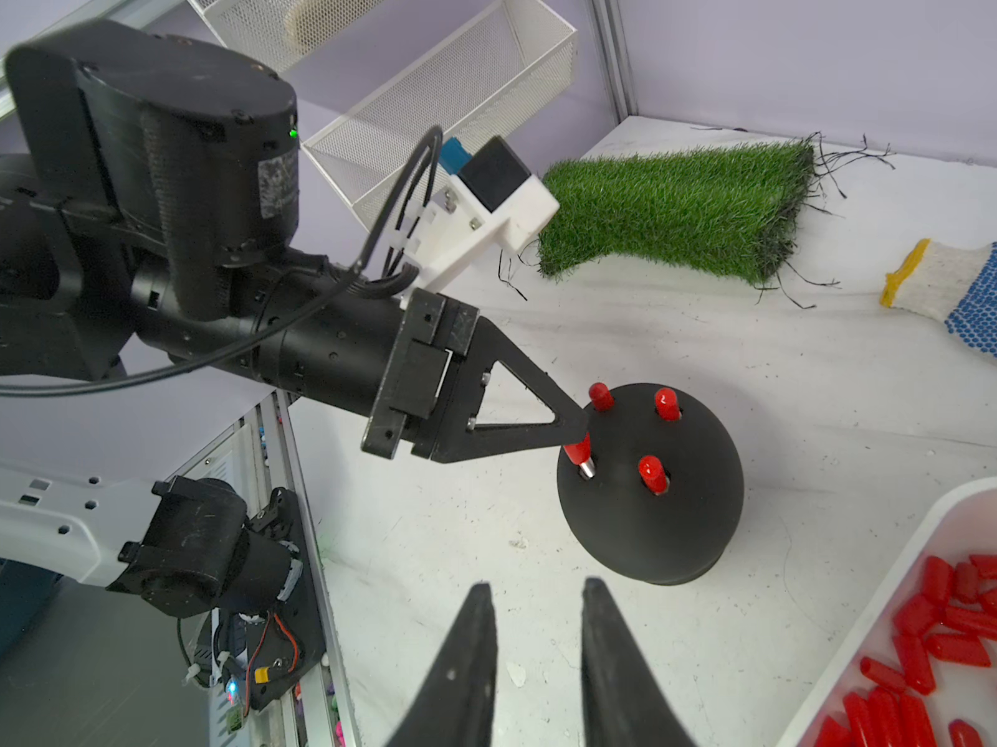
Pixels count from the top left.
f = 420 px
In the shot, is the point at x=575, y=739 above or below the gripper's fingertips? below
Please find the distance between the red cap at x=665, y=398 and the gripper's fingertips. approx. 6.4 inches
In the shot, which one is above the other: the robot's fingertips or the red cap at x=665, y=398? the red cap at x=665, y=398
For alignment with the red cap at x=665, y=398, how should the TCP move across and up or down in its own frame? right by 2.9 inches, down by 1.3 inches
